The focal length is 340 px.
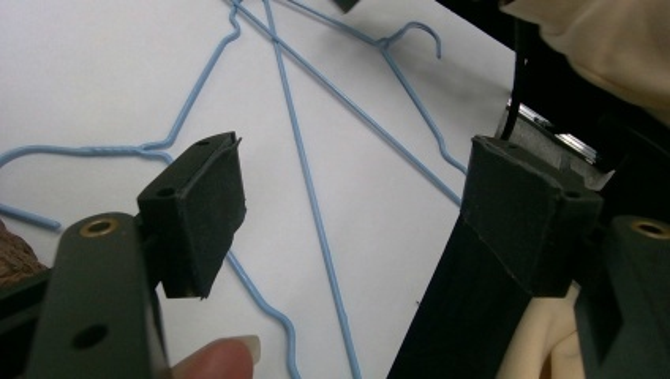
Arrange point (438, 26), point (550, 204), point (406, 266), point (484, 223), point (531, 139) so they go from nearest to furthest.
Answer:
1. point (550, 204)
2. point (484, 223)
3. point (406, 266)
4. point (438, 26)
5. point (531, 139)

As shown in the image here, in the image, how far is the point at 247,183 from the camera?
25.2 centimetres

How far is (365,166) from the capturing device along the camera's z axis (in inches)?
11.62

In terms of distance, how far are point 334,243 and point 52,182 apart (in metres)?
0.18

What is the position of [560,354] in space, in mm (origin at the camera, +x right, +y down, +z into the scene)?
(180, 132, 272)

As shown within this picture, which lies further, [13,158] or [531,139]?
[531,139]

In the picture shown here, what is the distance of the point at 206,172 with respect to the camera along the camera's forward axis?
0.09 m

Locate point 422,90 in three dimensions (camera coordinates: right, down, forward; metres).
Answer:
(0.095, -0.107, 0.371)

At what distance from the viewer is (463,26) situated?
0.47 meters

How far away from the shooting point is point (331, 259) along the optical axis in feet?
0.79

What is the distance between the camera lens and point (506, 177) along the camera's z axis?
0.302 feet

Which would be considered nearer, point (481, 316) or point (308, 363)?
point (308, 363)

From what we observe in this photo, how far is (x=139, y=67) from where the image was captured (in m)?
0.27

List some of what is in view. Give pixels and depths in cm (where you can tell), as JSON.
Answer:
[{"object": "hook", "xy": [414, 26], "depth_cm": 43.0}, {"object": "black cable", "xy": [517, 71]}, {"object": "white tabletop", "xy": [95, 71], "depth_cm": 25.9}, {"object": "cream sleeve", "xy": [599, 40], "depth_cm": 30.2}]

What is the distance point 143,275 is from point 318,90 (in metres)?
0.28

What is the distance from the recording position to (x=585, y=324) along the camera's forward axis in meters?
0.07

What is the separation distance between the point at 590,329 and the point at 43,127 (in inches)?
11.84

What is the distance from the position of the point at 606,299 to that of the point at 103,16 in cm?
37.4
